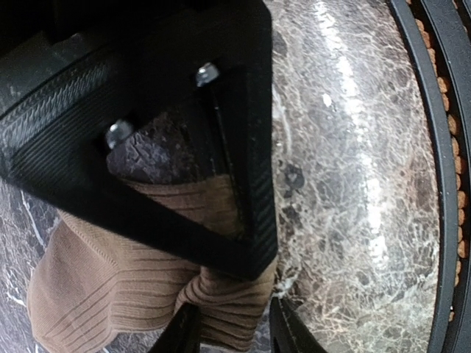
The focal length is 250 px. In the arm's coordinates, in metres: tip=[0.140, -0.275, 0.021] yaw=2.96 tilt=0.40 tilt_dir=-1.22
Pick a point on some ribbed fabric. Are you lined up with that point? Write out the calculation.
Ribbed fabric: pixel (100, 284)
Spot straight below the gripper: (235, 311)
Error right in the image ~ -0.078 m
Error up in the image ~ -0.005 m (measured parallel to the ground, though from here the point appears above the landing spot)
Image right, in the arm's axes = (cos(yaw), sin(yaw)) = (cos(2.96), sin(2.96)) = (-0.984, 0.181)
Image up, in the arm's axes = (-sin(yaw), cos(yaw)) = (-0.181, -0.984)
Move = error right * image right + error up * image up = -0.078 * (-0.984, 0.181) + (-0.005) * (-0.181, -0.984) = (0.078, -0.009) m
New position = tip + move = (0.140, -0.275) + (0.078, -0.009) = (0.218, -0.284) m
Distance to move = sqrt(0.078**2 + (-0.009)**2) = 0.079 m
Lined up (within 0.02 m)? 0.079 >= 0.02, so no
